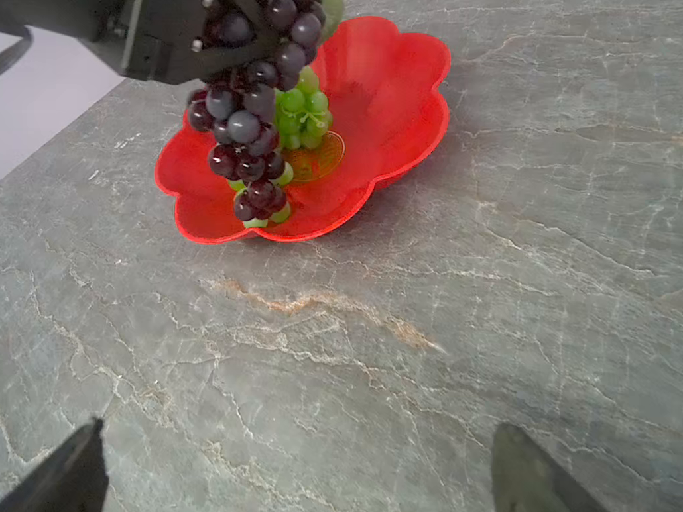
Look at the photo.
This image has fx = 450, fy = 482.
Question: Tell me the sideways distance I'd have to cover to line up with the red scalloped fruit bowl at [397, 102].
A. left: 9.1 cm B. right: 9.1 cm
Answer: B

Question: Tell me the distance from the viewpoint to the red scalloped fruit bowl at [397, 102].
A. 38.2 cm B. 26.6 cm
Answer: A

